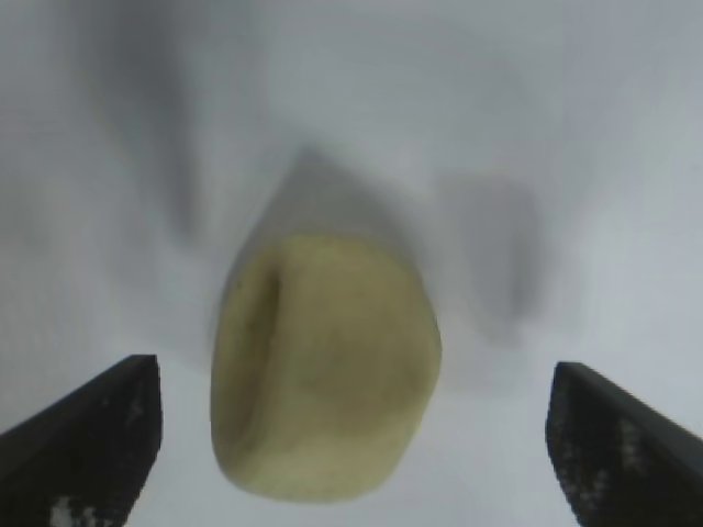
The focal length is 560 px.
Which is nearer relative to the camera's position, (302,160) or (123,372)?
(123,372)

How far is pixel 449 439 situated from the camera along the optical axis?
154 mm

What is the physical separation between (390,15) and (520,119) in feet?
0.135

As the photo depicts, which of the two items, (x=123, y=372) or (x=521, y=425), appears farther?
(x=521, y=425)

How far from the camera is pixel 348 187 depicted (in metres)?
0.148

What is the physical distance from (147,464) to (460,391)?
0.079 meters

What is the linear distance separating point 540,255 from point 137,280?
0.110m

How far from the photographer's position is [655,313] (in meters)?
0.141

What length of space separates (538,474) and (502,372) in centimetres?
3.0

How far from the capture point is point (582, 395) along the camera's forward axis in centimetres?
10.6

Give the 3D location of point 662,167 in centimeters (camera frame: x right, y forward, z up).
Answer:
(7.4, 13.7, 2.0)

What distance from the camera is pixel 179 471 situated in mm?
167

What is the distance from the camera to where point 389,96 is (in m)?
0.143

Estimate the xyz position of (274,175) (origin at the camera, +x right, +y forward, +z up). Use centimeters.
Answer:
(-2.2, 15.0, 2.0)

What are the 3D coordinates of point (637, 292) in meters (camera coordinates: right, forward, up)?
(0.070, 0.141, -0.010)

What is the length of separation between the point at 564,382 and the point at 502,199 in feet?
0.161

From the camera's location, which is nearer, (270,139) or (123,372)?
(123,372)

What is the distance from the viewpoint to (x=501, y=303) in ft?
0.481

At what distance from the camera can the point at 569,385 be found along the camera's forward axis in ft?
0.367

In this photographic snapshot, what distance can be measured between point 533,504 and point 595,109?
10.4 cm

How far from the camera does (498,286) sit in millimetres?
146
